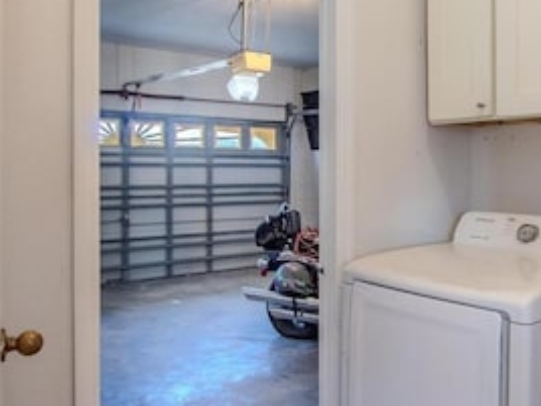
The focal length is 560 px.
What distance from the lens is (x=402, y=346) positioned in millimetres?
1643

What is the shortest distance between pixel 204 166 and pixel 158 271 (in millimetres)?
1410

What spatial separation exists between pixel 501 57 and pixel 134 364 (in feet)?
10.8

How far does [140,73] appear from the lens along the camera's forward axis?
6670mm

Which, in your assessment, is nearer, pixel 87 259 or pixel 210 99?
pixel 87 259

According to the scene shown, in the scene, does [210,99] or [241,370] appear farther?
[210,99]

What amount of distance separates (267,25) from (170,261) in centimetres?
342

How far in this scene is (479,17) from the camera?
6.37 ft

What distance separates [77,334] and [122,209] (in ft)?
17.9

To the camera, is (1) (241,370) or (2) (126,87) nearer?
(1) (241,370)

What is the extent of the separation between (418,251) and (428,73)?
716 millimetres

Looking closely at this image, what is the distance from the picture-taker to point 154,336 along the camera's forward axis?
15.8 feet

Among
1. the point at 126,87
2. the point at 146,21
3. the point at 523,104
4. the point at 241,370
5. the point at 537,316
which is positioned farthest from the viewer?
the point at 126,87

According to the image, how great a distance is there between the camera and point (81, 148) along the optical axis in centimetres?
152

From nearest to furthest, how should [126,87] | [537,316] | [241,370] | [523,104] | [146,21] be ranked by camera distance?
[537,316], [523,104], [241,370], [146,21], [126,87]

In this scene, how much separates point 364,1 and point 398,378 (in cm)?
130

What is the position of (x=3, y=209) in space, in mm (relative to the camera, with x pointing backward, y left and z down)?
(-1386, 594, 9)

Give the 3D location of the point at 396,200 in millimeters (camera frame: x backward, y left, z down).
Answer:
(-2119, -495, -10)

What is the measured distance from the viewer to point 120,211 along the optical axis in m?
6.86

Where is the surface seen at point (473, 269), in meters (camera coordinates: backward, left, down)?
(-1.68, -0.63, 0.21)

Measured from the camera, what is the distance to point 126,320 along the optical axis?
536cm

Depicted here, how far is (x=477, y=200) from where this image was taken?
235 cm

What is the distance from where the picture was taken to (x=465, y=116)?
2030 mm
